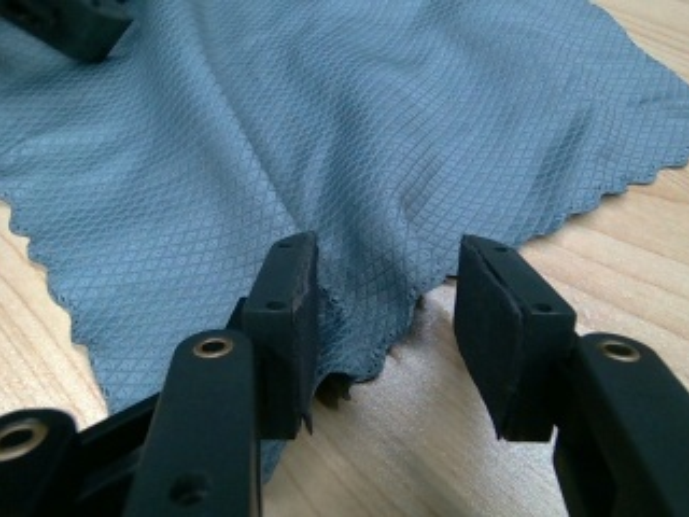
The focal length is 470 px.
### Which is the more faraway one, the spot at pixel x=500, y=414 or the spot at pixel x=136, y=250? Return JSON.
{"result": "spot at pixel x=136, y=250"}

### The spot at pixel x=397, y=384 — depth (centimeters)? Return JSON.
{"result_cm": 10.4}

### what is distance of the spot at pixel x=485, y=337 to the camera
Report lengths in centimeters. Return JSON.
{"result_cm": 7.9}

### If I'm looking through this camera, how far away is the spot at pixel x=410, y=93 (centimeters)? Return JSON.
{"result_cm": 14.0}

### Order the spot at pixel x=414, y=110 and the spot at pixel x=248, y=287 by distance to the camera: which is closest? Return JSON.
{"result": "spot at pixel x=248, y=287"}

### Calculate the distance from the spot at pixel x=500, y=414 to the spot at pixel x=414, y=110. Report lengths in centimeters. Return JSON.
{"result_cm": 9.1}

